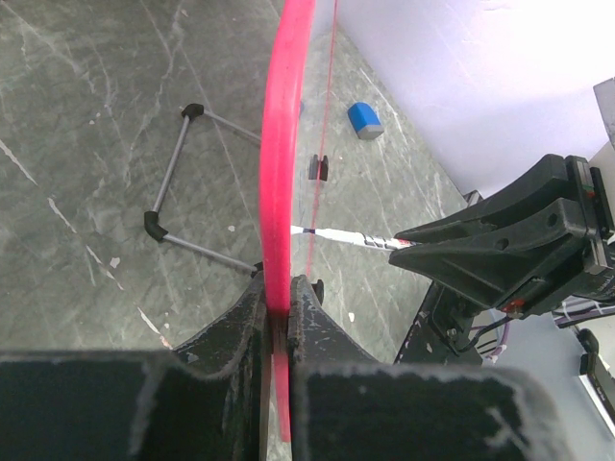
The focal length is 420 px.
How far apart are pixel x=333, y=347 and pixel x=36, y=360 in real space, point to point? Roughly is fine.
approximately 6 cm
Could you estimate how far pixel x=133, y=331 is from the camera? Roughly is fine.
approximately 29 cm
the depth at pixel x=333, y=347? Roughly is fine.
approximately 8 cm
